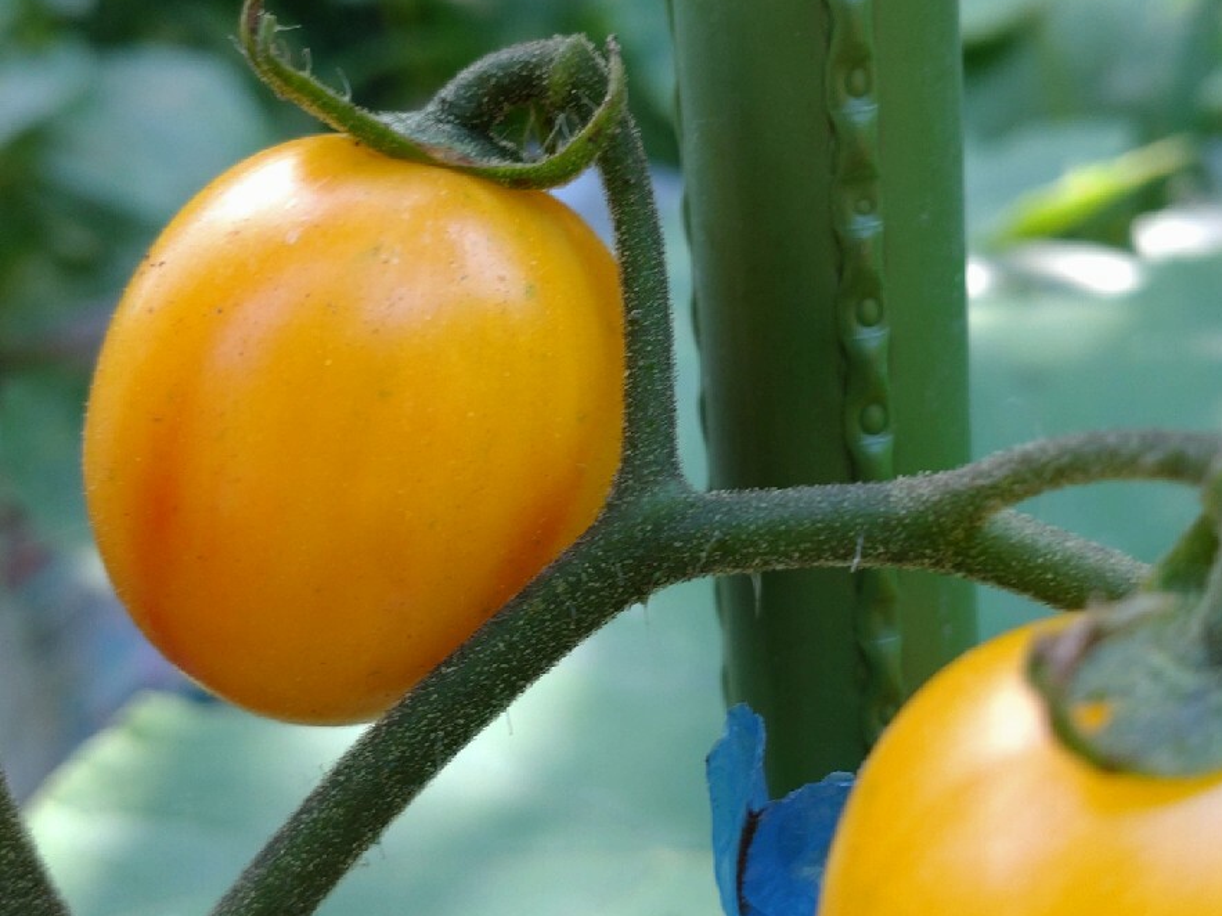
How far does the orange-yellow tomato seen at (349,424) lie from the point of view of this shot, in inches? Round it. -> 5 in
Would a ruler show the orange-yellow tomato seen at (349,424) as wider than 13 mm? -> yep
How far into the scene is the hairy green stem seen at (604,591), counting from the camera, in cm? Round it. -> 13 cm
